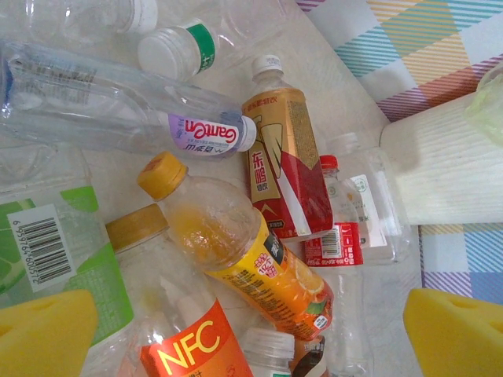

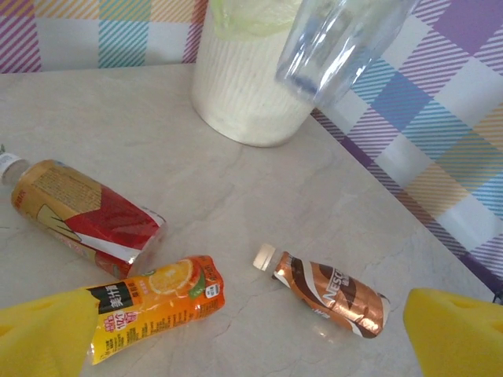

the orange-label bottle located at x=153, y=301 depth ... 26.4 centimetres
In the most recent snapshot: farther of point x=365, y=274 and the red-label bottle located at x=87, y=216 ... Point x=365, y=274
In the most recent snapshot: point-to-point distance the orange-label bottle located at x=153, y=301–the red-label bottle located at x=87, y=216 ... 10.1 centimetres
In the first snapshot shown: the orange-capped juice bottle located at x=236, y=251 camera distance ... 21.6 centimetres
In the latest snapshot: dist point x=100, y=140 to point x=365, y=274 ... 42.7 centimetres
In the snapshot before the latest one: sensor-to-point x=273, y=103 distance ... 28.2 centimetres
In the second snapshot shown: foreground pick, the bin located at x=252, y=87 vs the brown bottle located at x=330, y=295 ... The brown bottle
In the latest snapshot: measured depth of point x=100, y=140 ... 42.9 centimetres
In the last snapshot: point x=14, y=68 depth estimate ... 45.2 centimetres
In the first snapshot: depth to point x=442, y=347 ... 7.7 centimetres
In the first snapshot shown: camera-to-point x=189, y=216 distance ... 20.6 centimetres
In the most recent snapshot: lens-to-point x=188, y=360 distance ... 29.7 centimetres
